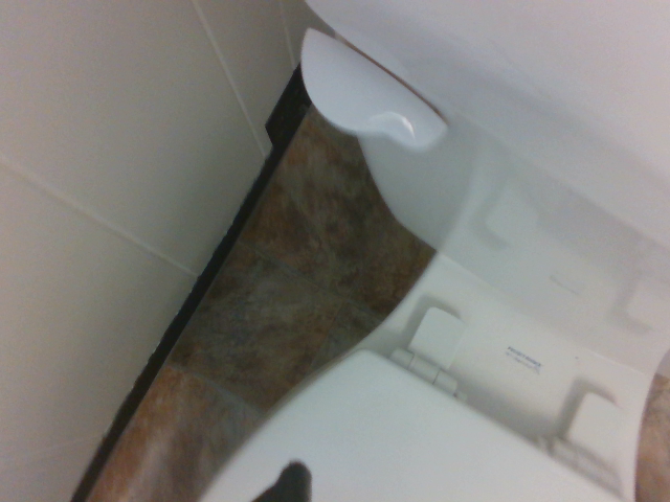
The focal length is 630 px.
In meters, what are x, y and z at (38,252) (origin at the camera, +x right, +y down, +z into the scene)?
(-0.224, 0.006, 0.482)

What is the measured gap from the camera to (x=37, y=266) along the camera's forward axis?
489 mm

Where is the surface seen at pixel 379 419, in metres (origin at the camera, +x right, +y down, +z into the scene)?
(0.032, 0.129, 0.469)

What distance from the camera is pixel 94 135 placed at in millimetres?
479

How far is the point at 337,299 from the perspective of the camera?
0.917 m

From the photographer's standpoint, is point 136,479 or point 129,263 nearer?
point 129,263

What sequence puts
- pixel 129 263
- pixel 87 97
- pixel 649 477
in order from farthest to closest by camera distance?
1. pixel 649 477
2. pixel 129 263
3. pixel 87 97

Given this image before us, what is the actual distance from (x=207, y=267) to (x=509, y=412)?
463 millimetres

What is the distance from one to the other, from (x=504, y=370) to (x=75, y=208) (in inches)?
14.64

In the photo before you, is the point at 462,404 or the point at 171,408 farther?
the point at 171,408

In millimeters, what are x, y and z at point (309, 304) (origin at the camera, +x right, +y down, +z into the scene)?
(-39, 87, 916)

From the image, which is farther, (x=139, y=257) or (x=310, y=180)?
(x=310, y=180)

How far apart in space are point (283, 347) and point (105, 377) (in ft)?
0.862

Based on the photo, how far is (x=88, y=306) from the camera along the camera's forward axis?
1.952 feet

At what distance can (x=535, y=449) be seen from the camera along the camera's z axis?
0.459 metres

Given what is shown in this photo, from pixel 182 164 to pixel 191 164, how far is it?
0.059 ft

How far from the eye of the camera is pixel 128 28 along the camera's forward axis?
0.459 meters

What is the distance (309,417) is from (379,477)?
0.217 ft

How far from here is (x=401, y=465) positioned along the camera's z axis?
18.02 inches

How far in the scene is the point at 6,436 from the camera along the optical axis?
0.570 m

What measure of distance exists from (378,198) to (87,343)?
0.468 metres

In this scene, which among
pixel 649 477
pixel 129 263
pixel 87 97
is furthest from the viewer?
pixel 649 477

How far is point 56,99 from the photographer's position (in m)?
0.422
